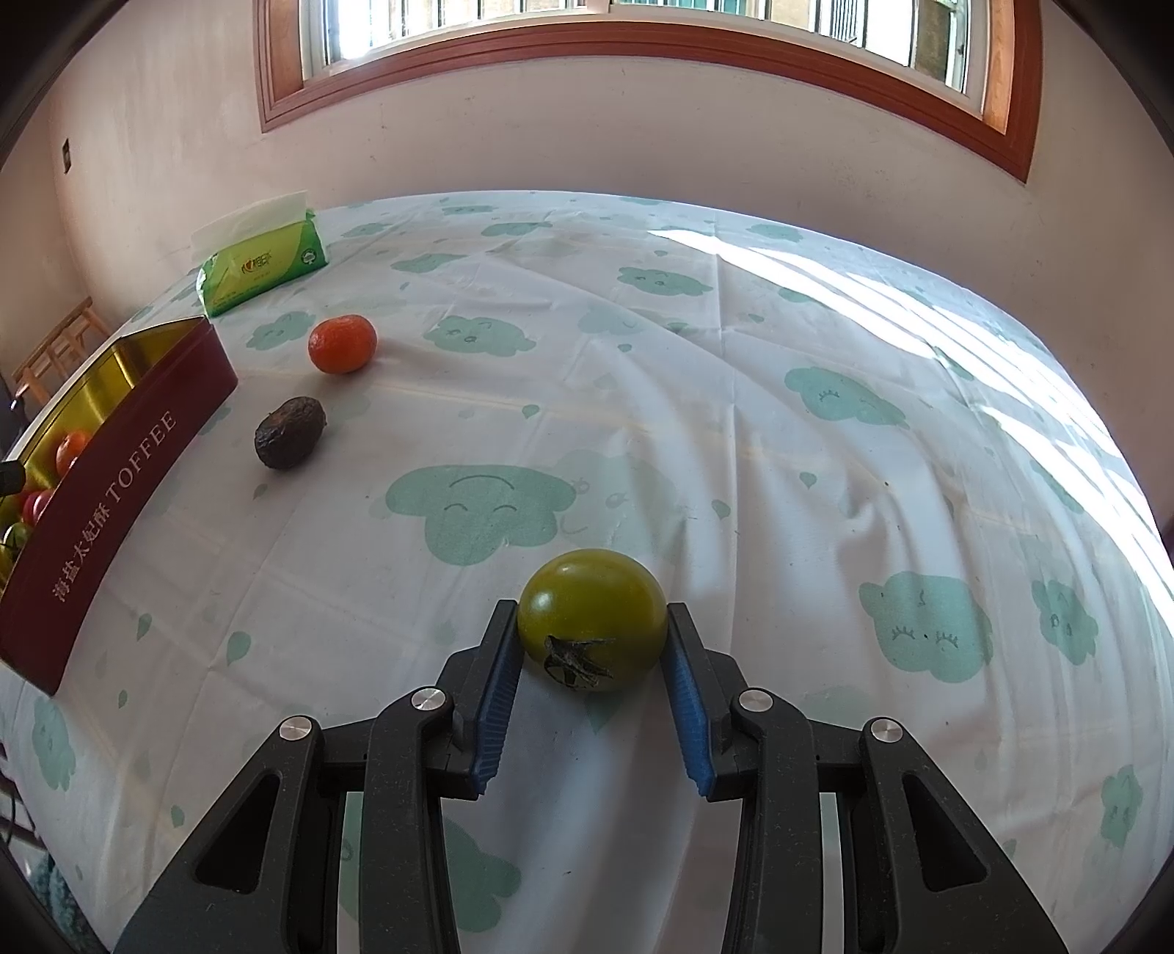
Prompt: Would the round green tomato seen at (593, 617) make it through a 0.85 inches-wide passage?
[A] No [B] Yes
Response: [A]

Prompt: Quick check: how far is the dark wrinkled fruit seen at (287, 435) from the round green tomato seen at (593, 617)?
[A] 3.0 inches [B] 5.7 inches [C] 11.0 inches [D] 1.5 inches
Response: [B]

